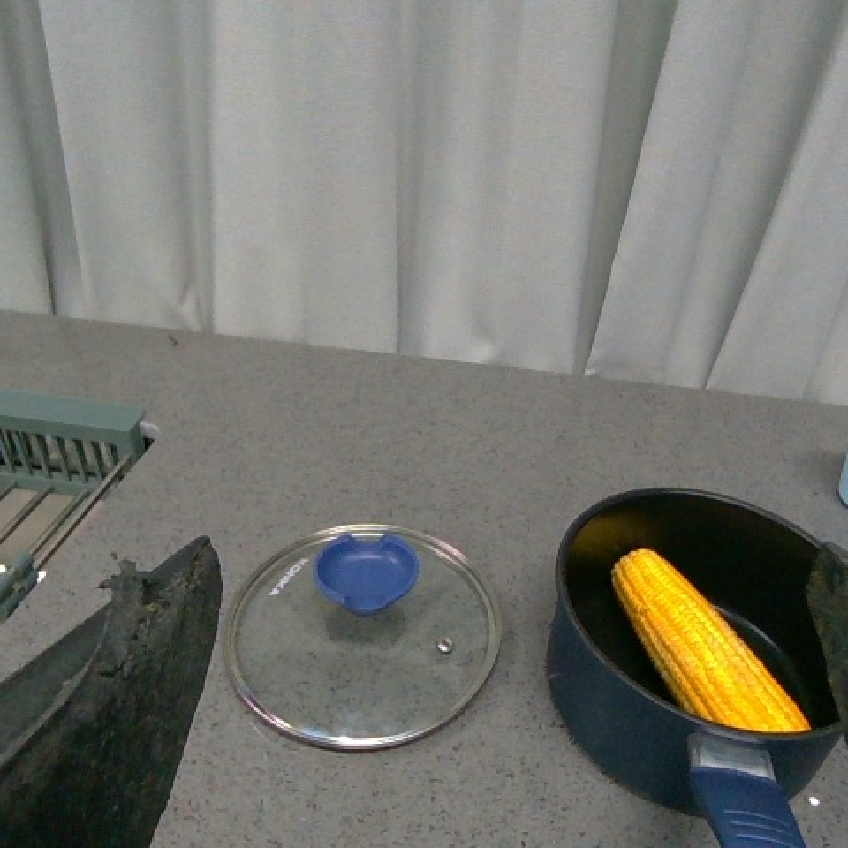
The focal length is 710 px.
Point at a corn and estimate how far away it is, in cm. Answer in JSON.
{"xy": [718, 681], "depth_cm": 35.0}
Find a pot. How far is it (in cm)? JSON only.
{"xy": [749, 560], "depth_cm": 43.6}
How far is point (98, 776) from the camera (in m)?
0.070
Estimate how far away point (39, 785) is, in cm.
6.2
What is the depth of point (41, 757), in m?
0.062
